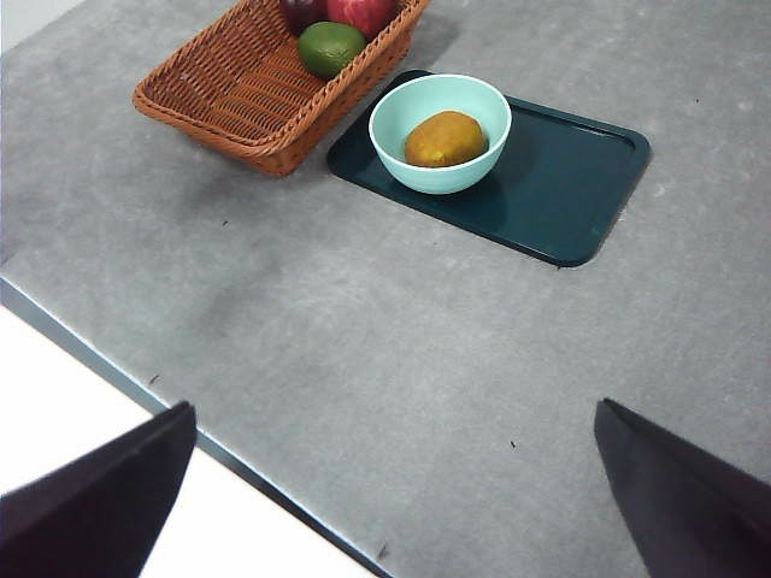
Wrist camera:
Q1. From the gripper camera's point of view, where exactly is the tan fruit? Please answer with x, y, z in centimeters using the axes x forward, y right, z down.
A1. (46.2, 4.3, -12.7)

